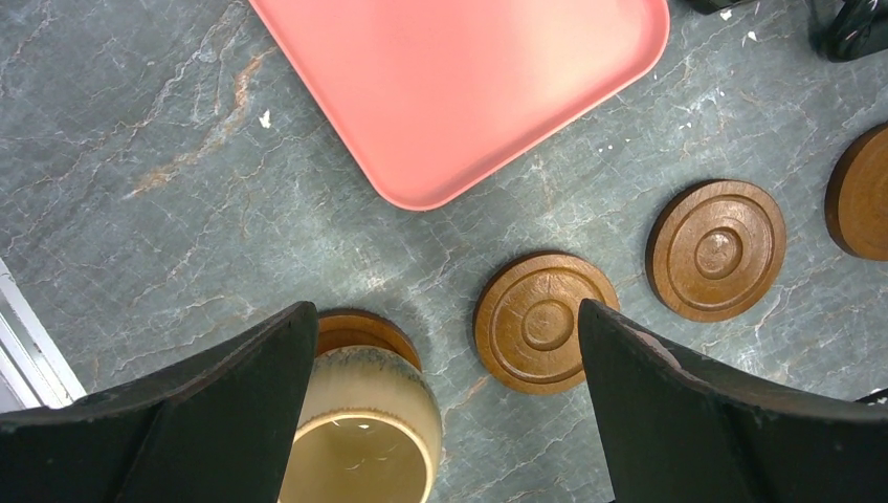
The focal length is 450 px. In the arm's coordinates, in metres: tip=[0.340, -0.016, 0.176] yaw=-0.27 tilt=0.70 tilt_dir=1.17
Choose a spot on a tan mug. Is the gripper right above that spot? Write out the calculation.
Tan mug: at (360, 441)
Spot straight below the gripper: (420, 233)
Gap right in the picture ≈ -0.041 m
Gap up in the picture ≈ -0.118 m
Picture right, in the arm's axes = (cos(yaw), sin(yaw)) = (cos(-0.27), sin(-0.27)) = (0.964, -0.267)
Picture up, in the arm's axes = (-sin(yaw), cos(yaw)) = (0.267, 0.964)
Move = gap right · picture right + gap up · picture up = -0.041 · (0.964, -0.267) + (-0.118) · (0.267, 0.964) = (-0.071, -0.103) m
Goal = tip + move = (0.340, -0.016) + (-0.071, -0.103) = (0.269, -0.119) m
Length of the move = √((-0.071)² + (-0.103)²) = 0.125 m
Lined up (within 0.02 m)? 0.125 ≥ 0.02, so no
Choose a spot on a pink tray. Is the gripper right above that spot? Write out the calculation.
Pink tray: at (462, 94)
Spot straight below the gripper: (420, 233)
Gap right in the picture ≈ 0.029 m
Gap up in the picture ≈ 0.091 m
Picture right, in the arm's axes = (cos(yaw), sin(yaw)) = (cos(-0.27), sin(-0.27)) = (0.964, -0.267)
Picture up, in the arm's axes = (-sin(yaw), cos(yaw)) = (0.267, 0.964)
Move = gap right · picture right + gap up · picture up = 0.029 · (0.964, -0.267) + 0.091 · (0.267, 0.964) = (0.052, 0.080) m
Goal = tip + move = (0.340, -0.016) + (0.052, 0.080) = (0.392, 0.064) m
Length of the move = √(0.052² + 0.080²) = 0.095 m
Lined up (within 0.02 m)? 0.095 ≥ 0.02, so no
